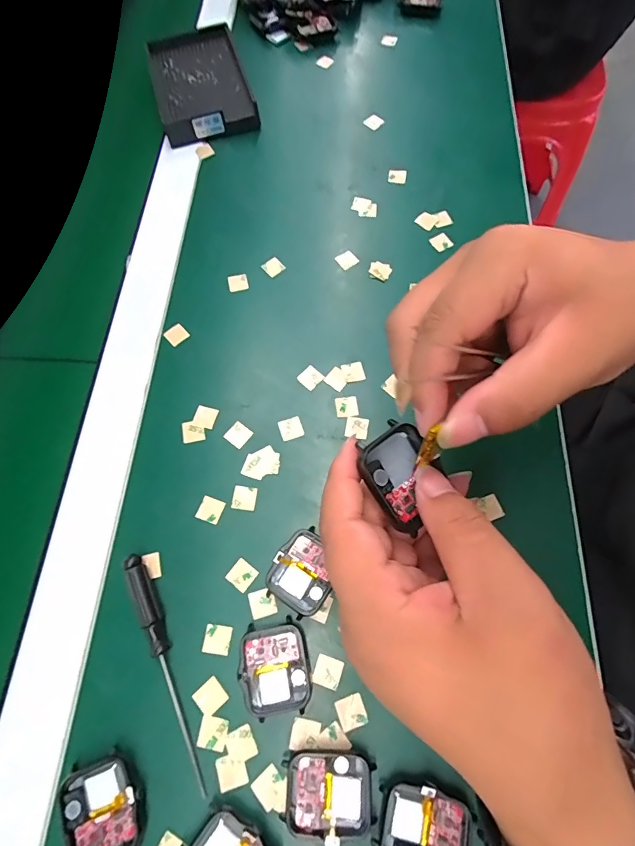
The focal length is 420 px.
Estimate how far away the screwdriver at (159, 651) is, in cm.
24.2
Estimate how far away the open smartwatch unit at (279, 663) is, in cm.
24.2
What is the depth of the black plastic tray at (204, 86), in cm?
42.7
